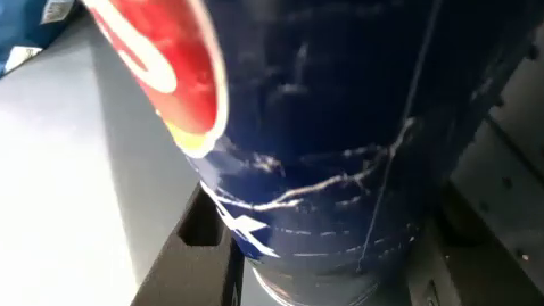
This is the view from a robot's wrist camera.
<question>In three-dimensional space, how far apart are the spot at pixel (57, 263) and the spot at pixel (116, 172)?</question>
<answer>0.059 m</answer>
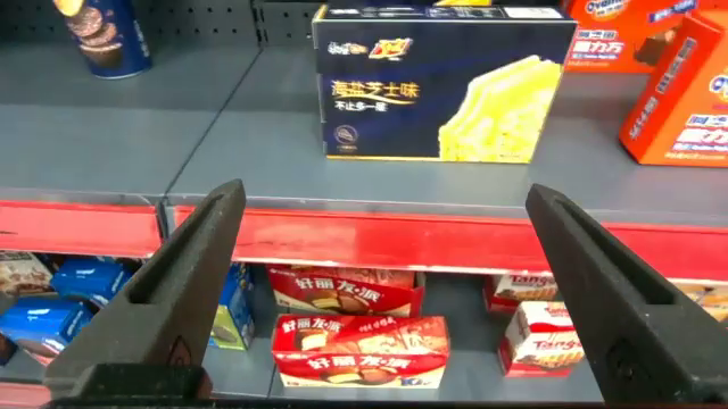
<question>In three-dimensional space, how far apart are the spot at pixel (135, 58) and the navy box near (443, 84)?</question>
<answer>0.354 m</answer>
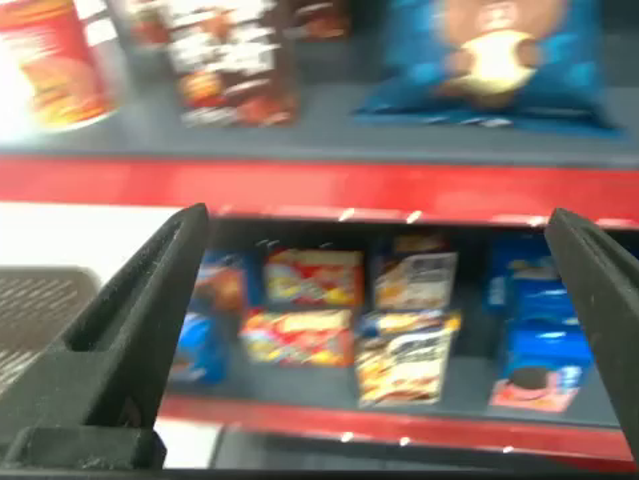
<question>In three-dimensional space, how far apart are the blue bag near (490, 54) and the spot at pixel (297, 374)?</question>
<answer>0.488 m</answer>
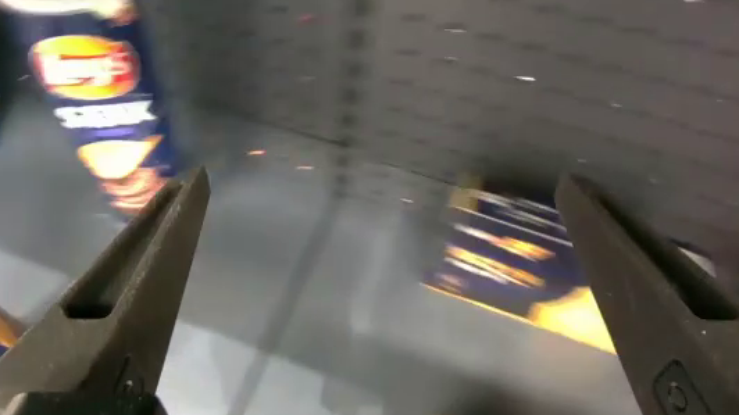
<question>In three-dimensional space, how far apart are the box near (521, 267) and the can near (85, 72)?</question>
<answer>0.325 m</answer>
